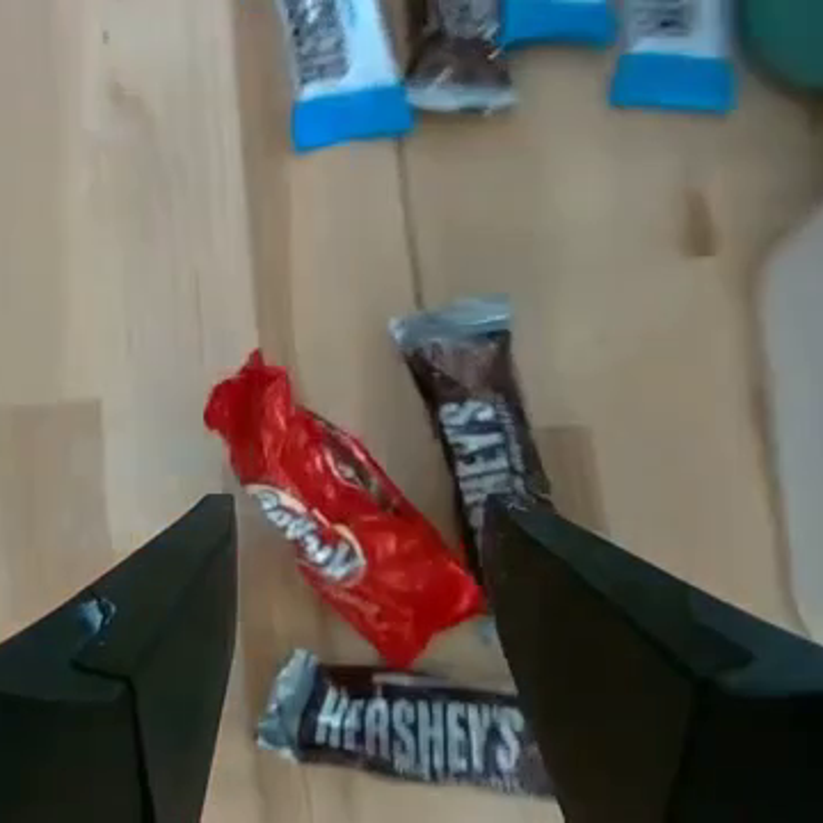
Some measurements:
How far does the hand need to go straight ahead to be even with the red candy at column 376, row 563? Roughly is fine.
2in
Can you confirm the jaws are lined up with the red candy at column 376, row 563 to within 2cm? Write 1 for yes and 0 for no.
0
